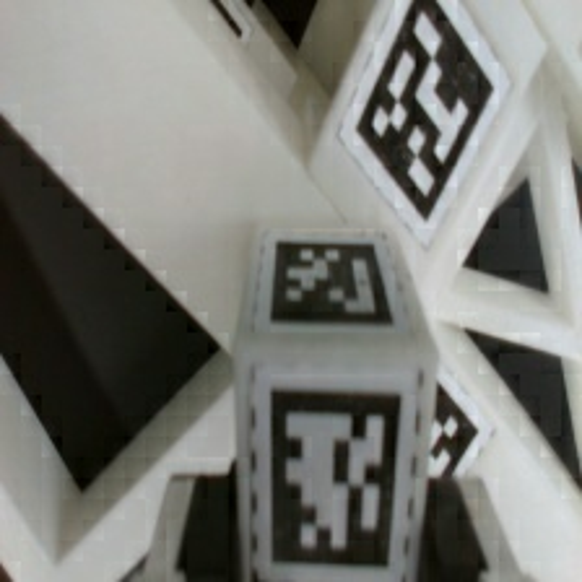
Tell me the distance from the camera to point (274, 175).
(A) 15 mm
(B) 130 mm
(C) 64 mm
(D) 31 mm
Answer: B
Are the camera and point (87, 401) separated by more than 400 mm?
(A) Yes
(B) No
Answer: B
Identify the one closer to the camera: point (315, 63) or point (162, 97).
(A) point (315, 63)
(B) point (162, 97)
Answer: B
In three-dimensional space, how far apart are point (274, 175) and point (9, 154)?
(A) 318 mm
(B) 128 mm
(C) 82 mm
(D) 202 mm
Answer: B
Say the depth of point (479, 258).
(A) 194 mm
(B) 281 mm
Answer: A
If I'm looking through this camera, how far away is point (3, 310)?
(A) 415 mm
(B) 193 mm
(C) 1913 mm
(D) 891 mm
Answer: B
